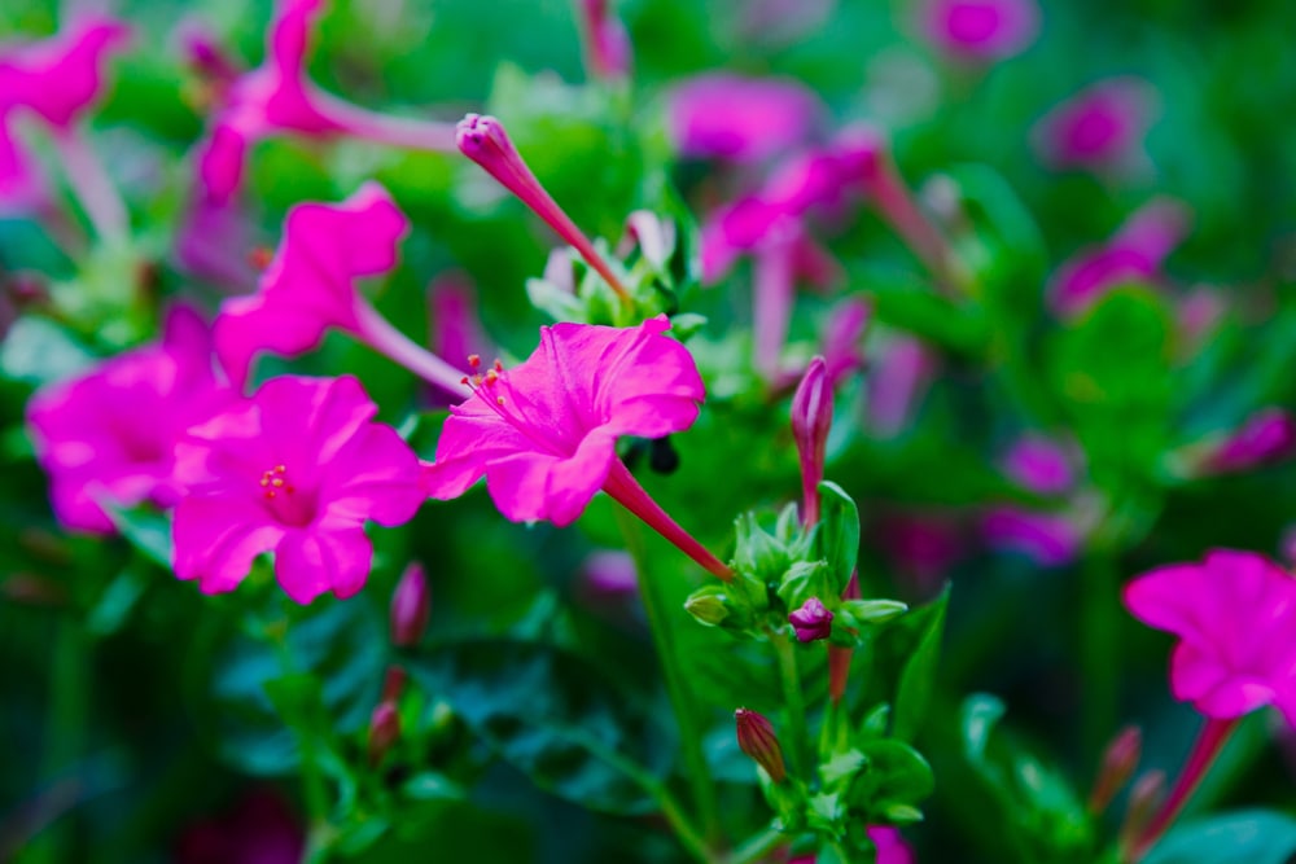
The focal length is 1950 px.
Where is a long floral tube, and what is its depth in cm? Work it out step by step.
Location: (660, 518)
Endpoints: (608, 473), (730, 579)
Size in pixels = √((730 - 608)² + (579 - 473)²) = 162 px
Physical size ≈ 2.1 cm
Distance from the camera = focal length · physical size / size in pixels = 1950 · 2.1 / 162 = 25.3 cm
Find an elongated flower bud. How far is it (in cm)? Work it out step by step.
Location: (526, 185)
Endpoints: (463, 119), (629, 298)
Size in pixels = √((629 - 463)² + (298 - 119)²) = 244 px
Physical size ≈ 3.4 cm
Distance from the camera = focal length · physical size / size in pixels = 1950 · 3.4 / 244 = 27.2 cm
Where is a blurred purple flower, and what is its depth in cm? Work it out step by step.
Location: (292, 487)
Endpoints: (175, 539), (403, 441)
Size in pixels = √((403 - 175)² + (539 - 441)²) = 248 px
Physical size ≈ 3.4 cm
Distance from the camera = focal length · physical size / size in pixels = 1950 · 3.4 / 248 = 26.7 cm
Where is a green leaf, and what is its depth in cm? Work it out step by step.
Location: (544, 718)
Endpoints: (436, 648), (651, 783)
Size in pixels = √((651 - 436)² + (783 - 648)²) = 254 px
Physical size ≈ 3.7 cm
Distance from the camera = focal length · physical size / size in pixels = 1950 · 3.7 / 254 = 28.4 cm
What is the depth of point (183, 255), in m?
0.371
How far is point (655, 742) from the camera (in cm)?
29.2
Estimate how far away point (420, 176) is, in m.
0.373
